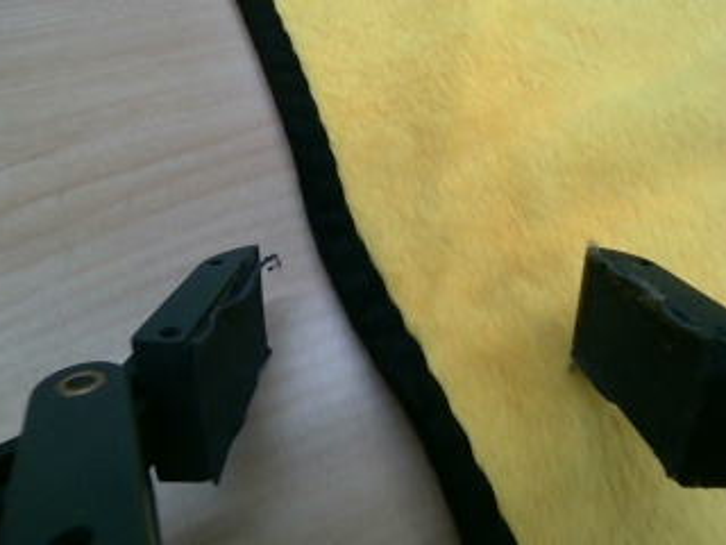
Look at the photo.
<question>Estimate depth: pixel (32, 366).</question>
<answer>Roughly 10.3 centimeters</answer>
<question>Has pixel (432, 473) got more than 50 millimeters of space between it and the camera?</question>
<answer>Yes</answer>
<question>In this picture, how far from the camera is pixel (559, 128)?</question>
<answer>Roughly 13.6 centimeters</answer>
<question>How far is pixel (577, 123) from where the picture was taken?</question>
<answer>Roughly 13.8 centimeters</answer>
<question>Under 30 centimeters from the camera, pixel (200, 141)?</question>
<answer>Yes</answer>
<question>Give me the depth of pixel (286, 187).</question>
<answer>Roughly 12.5 centimeters</answer>
